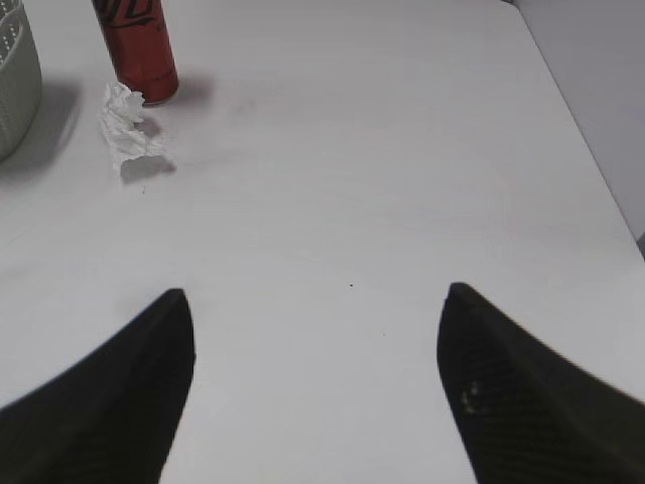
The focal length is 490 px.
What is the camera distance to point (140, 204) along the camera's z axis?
40.2cm

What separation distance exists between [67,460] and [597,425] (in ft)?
0.225

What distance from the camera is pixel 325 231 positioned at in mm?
391

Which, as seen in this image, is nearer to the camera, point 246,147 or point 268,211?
point 268,211

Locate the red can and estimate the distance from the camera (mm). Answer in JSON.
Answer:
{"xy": [136, 45], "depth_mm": 428}

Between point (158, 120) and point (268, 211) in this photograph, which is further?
point (158, 120)

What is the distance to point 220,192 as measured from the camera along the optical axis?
0.413m

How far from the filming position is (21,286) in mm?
352

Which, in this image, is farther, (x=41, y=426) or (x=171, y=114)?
(x=171, y=114)

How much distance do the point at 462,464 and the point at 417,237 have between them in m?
0.164

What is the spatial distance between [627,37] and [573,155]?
0.104m

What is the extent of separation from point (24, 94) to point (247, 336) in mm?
302

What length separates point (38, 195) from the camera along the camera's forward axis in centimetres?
40.4

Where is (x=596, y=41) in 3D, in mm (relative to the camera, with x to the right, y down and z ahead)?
(248, -166, 455)

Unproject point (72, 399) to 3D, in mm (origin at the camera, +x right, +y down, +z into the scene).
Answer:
(-38, 26, 74)

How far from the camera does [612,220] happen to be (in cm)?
40.9

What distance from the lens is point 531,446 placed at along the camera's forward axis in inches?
3.03

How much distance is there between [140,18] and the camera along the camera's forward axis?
0.413 meters
